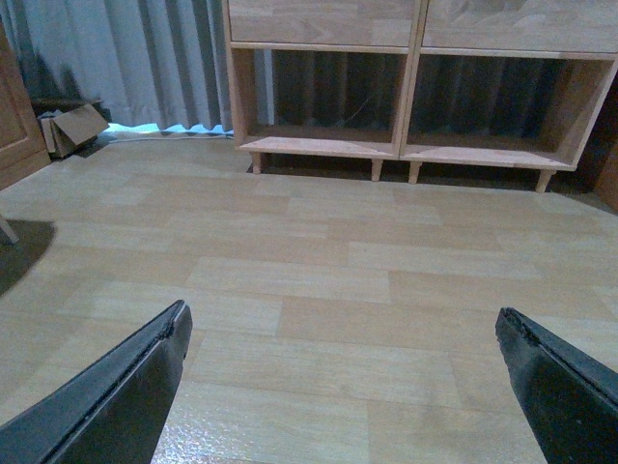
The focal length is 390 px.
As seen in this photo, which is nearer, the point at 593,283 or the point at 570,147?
the point at 593,283

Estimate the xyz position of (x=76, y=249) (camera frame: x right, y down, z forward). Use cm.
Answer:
(-62.3, 3.4, 102.6)

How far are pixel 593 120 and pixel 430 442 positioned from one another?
1.274 meters

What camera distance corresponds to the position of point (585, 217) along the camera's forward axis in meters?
1.220

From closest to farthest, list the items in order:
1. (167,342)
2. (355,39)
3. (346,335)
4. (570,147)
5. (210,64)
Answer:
(167,342)
(346,335)
(355,39)
(570,147)
(210,64)

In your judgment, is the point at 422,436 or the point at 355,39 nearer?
the point at 422,436

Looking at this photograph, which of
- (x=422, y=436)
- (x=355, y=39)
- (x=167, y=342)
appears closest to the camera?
(x=167, y=342)

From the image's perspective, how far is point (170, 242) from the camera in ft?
3.485

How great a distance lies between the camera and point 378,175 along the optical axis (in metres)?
1.458

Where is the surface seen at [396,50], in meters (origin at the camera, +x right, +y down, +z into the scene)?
(0.273, -0.580, 1.194)

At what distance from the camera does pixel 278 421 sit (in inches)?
24.41

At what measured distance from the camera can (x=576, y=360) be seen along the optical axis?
0.255ft

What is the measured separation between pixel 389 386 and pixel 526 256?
60.3 cm

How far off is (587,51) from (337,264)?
100.0 cm

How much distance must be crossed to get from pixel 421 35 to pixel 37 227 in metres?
1.284

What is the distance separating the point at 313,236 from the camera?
109.6 centimetres

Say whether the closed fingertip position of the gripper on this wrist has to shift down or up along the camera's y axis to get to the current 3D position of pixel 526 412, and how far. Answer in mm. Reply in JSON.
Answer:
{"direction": "down", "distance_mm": 20}

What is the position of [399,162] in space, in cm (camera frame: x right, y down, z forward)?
(37.5, -30.8, 159.9)

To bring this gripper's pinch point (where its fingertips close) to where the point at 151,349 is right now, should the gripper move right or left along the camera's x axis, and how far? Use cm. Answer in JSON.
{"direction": "left", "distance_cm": 4.2}

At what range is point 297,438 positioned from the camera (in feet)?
1.958

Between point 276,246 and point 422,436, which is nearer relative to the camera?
point 422,436

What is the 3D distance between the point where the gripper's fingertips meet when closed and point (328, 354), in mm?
674

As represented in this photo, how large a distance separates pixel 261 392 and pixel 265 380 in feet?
0.090

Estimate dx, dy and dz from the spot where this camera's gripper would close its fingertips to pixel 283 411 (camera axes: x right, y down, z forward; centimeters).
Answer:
(-5.1, 26.8, 53.6)

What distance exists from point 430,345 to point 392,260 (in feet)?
0.942

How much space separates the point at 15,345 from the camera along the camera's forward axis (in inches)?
29.39

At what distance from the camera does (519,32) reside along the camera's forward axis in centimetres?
113.8
